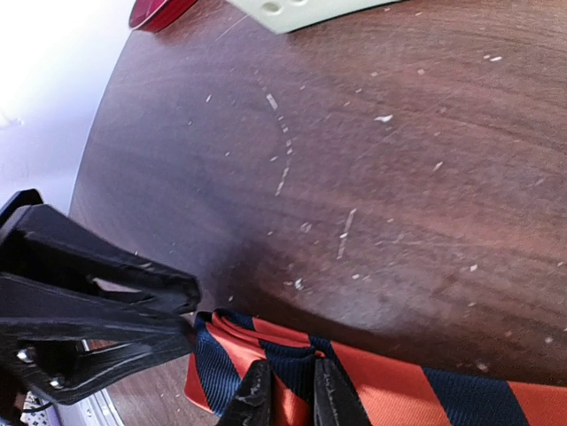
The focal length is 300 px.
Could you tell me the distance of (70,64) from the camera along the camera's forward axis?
14.37 inches

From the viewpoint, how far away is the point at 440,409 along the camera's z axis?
0.204 feet

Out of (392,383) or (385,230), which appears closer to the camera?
(392,383)

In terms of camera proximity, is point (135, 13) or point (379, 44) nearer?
point (379, 44)

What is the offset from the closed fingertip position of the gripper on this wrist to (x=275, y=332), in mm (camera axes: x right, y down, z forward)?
(-6, -10, 13)

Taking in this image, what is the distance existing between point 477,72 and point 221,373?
140mm

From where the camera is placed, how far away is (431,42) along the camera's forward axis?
0.093 m

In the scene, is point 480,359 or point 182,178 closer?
point 480,359

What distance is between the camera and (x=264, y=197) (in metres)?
0.133

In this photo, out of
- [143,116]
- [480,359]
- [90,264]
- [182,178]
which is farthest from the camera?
[143,116]

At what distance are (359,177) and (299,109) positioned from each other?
0.150ft

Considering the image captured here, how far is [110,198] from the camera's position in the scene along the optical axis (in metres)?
0.270

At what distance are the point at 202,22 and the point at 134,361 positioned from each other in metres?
0.252

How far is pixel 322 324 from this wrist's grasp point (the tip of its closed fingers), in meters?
0.021

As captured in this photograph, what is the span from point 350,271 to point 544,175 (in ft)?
0.235

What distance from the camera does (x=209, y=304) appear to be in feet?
0.475

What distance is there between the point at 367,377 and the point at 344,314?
0.025 metres

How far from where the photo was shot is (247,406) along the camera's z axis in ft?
0.211

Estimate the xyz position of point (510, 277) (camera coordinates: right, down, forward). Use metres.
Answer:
(0.064, 0.019, 0.068)

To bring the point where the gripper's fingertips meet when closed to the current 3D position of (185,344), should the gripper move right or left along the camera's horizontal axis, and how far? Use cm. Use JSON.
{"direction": "left", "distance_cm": 3.9}

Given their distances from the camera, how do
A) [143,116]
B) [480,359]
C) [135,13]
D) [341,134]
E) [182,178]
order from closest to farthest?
[480,359]
[341,134]
[182,178]
[143,116]
[135,13]

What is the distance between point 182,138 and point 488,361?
0.659 feet

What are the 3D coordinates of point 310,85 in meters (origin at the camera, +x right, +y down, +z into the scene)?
(0.010, -0.056, 0.127)

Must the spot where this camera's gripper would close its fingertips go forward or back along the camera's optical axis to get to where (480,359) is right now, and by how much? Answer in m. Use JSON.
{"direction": "back", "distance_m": 0.024}

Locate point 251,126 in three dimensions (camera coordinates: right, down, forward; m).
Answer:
(-0.018, -0.043, 0.147)

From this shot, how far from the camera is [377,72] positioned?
4.20 inches

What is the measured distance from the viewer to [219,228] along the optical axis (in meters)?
0.149
